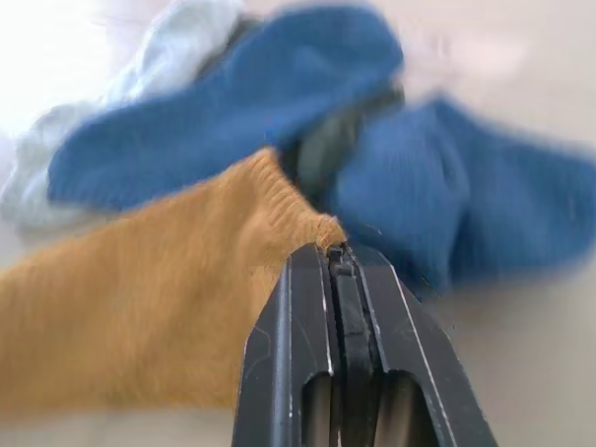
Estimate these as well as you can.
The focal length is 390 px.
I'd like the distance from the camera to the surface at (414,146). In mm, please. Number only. 111
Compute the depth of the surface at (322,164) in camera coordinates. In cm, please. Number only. 12.5
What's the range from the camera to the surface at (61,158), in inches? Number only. 6.8
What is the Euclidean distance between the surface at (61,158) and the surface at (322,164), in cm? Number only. 12.4
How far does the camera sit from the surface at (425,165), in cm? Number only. 10.6
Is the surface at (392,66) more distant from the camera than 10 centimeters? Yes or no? Yes.
